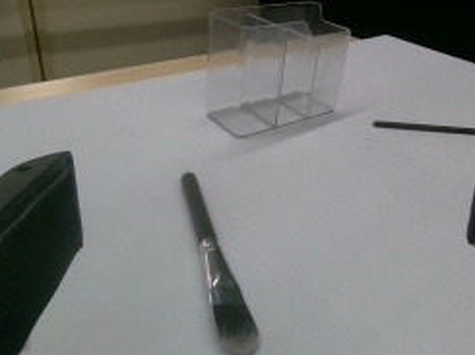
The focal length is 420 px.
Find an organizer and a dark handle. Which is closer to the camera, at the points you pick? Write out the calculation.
Organizer: pixel (276, 51), depth ≈ 35.1 cm
Dark handle: pixel (202, 225), depth ≈ 26.0 cm
Comparison: 26.0 < 35.1
Closer to the camera: dark handle
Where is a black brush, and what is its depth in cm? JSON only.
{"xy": [237, 328], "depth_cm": 19.6}
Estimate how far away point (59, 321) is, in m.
0.20
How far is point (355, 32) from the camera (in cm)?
138.9
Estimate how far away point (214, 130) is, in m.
0.38
